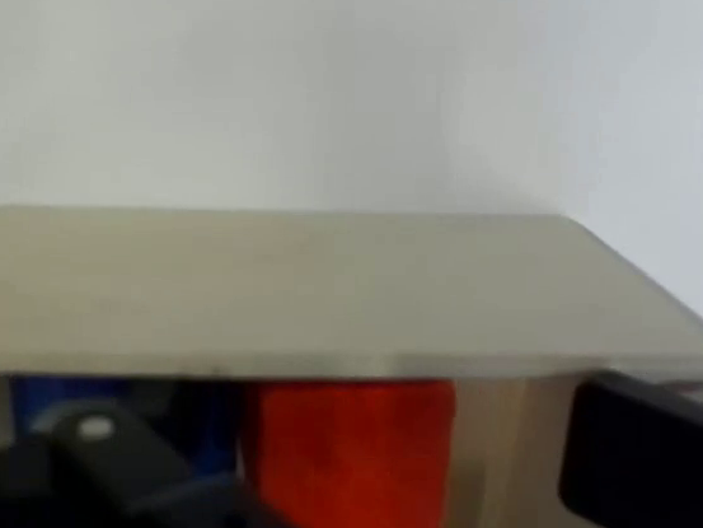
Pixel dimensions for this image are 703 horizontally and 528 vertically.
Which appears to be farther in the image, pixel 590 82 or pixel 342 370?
pixel 590 82

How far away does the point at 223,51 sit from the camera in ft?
0.564

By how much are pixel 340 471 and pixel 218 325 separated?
37 mm

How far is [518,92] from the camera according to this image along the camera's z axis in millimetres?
188

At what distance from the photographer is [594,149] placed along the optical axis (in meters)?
0.197

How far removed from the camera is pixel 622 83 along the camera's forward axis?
19.2cm

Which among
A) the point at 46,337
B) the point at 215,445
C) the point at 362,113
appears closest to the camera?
the point at 46,337

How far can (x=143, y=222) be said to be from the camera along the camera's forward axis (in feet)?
0.578

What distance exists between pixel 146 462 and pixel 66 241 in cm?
7.1

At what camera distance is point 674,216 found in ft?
0.677

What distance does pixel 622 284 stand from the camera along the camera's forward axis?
181mm

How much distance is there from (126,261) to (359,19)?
63mm

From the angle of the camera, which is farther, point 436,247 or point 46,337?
point 436,247

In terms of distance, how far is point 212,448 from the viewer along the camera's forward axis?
16.2 cm

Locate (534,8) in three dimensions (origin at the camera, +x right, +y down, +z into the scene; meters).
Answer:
(0.034, -0.048, 0.183)

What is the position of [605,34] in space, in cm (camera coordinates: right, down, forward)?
(4.8, -4.4, 18.8)

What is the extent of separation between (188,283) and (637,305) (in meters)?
0.078

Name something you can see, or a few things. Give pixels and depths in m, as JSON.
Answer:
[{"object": "small open wooden box", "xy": [256, 283], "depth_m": 0.163}, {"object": "orange block", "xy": [378, 456], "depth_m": 0.168}]
